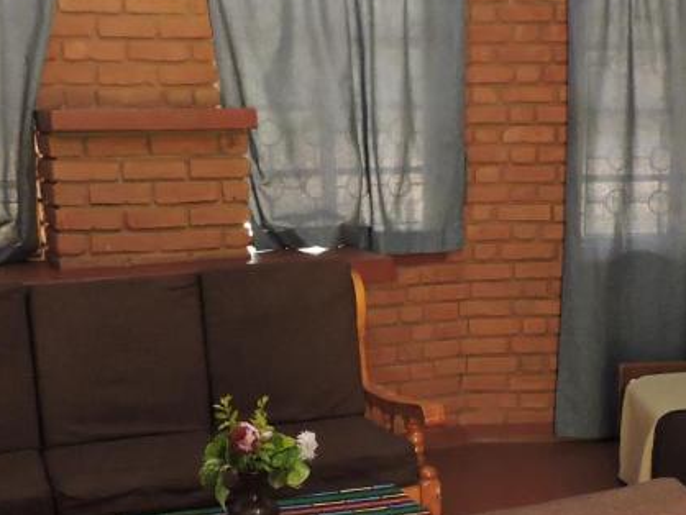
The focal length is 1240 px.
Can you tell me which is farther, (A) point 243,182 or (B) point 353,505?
(A) point 243,182

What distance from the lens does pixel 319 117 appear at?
200 inches

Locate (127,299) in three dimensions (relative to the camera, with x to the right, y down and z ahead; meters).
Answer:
(-0.72, 0.15, 4.24)

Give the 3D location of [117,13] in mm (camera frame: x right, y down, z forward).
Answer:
(-842, -905, 4879)

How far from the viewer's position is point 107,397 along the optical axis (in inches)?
163

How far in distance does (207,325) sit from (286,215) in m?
0.91

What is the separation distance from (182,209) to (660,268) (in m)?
2.08

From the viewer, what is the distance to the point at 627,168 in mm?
5298

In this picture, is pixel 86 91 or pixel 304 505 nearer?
pixel 304 505

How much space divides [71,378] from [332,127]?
159cm

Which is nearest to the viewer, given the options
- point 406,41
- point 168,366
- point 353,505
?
point 353,505

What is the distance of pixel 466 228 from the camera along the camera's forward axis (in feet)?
17.7

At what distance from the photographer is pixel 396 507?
3.39 meters

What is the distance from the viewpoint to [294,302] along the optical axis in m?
4.40

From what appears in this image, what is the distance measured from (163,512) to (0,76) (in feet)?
6.13

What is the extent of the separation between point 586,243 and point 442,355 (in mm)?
795

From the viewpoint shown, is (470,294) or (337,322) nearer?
(337,322)

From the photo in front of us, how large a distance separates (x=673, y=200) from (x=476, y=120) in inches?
36.0

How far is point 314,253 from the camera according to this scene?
5127 millimetres

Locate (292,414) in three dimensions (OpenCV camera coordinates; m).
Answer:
(-0.17, 0.54, 4.30)

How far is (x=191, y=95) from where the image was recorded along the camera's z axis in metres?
4.99

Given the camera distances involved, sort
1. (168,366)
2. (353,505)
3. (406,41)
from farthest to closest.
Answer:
(406,41) → (168,366) → (353,505)

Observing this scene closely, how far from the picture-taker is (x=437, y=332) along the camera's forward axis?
5438 millimetres
